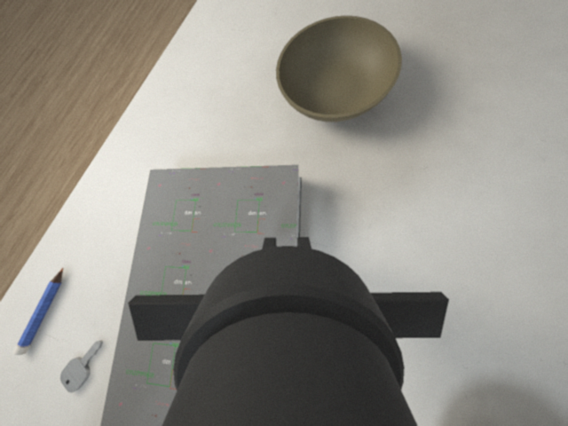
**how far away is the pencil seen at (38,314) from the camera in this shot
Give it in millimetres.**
230

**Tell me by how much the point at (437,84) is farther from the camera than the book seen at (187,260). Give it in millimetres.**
30

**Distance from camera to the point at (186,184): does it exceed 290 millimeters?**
nope

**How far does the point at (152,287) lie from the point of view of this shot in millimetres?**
194

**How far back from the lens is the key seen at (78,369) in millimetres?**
214

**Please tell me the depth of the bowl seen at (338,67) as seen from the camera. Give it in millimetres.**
243

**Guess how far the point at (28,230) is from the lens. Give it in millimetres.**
1145

